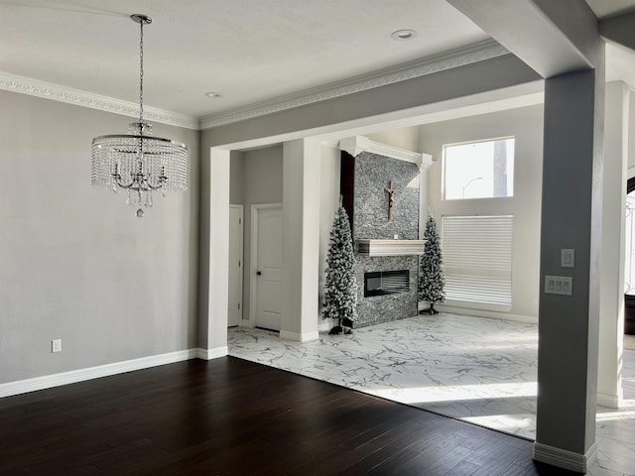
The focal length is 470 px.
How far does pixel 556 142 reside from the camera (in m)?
3.07

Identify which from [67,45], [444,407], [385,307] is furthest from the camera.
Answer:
[385,307]

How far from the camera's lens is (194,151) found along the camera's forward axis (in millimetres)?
5766

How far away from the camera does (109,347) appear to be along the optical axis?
501cm

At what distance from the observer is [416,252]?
28.7ft

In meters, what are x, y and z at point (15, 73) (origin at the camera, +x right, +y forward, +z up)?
(-2.68, 4.20, 1.46)

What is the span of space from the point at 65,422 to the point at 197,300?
2.24 meters

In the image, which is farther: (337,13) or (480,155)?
(480,155)

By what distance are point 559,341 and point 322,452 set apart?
1739 millimetres

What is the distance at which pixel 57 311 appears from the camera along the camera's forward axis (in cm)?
461

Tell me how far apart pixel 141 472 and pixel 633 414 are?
391 centimetres

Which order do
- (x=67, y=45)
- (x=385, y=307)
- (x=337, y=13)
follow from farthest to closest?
(x=385, y=307) → (x=67, y=45) → (x=337, y=13)

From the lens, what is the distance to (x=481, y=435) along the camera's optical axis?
354 centimetres

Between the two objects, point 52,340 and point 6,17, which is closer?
point 6,17

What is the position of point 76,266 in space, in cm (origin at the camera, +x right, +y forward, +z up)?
(-241, 473, -28)

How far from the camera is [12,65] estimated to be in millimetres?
3990

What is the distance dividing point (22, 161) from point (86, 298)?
145 cm

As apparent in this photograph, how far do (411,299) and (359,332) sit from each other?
1.99 metres

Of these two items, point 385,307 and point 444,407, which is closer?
point 444,407

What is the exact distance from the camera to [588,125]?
116 inches

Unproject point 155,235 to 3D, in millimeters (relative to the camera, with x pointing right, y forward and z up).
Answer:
(-1843, 5371, 28)

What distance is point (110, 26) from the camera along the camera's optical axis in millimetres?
3168

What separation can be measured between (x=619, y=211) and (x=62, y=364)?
5364 mm
